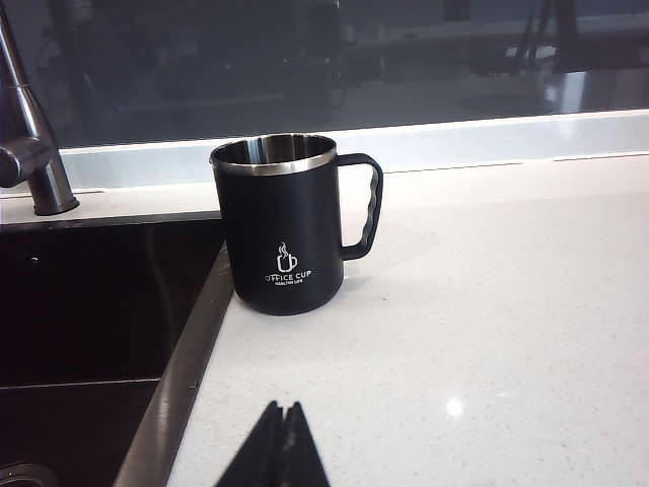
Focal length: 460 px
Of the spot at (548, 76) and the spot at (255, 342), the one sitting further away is the spot at (548, 76).
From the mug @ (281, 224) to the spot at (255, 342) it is 8 cm.
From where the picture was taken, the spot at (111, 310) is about 52 cm away.
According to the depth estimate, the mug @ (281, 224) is 29 cm from the camera.
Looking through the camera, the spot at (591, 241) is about 40 cm away.
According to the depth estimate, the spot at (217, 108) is 58 cm from the camera.
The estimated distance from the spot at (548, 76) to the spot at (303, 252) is 45 cm.
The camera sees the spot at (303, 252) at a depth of 30 cm.
